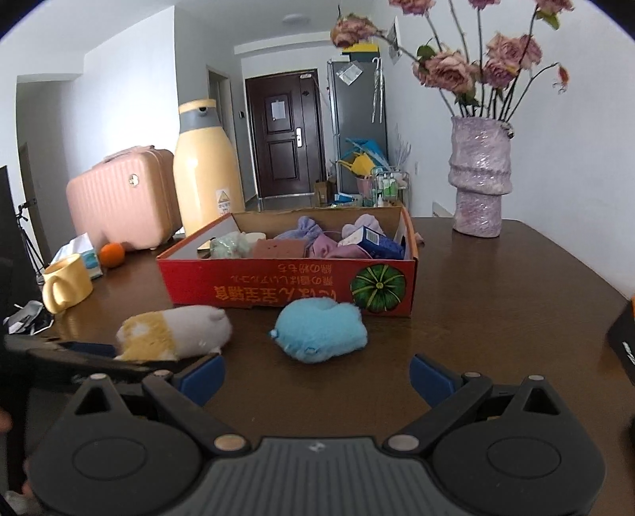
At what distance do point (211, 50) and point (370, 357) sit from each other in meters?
4.170

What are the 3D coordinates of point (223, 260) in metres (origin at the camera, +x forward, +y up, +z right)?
(0.332, 0.027, -0.111)

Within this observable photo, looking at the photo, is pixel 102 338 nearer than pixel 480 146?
Yes

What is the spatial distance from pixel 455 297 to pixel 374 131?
292.1 centimetres

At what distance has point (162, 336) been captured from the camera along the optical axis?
0.241 m

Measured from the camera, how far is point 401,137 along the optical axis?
2.132 metres

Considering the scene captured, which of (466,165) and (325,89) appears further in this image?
(325,89)

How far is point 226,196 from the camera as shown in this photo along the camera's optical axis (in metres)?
0.553

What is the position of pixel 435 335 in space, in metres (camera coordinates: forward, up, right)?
(0.290, -0.054, 0.122)

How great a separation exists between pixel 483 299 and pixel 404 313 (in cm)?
11.9

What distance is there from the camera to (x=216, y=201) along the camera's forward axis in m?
0.546

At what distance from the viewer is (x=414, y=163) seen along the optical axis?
182.6 cm

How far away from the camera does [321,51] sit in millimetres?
3589

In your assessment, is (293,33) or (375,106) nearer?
(375,106)

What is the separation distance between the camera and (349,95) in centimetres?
257.5

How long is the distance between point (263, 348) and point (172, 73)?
10.075 ft

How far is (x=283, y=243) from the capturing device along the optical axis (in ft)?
1.348

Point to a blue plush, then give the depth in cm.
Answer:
(320,335), 25.8 cm

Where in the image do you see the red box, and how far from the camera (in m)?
(286,286), 0.332 m
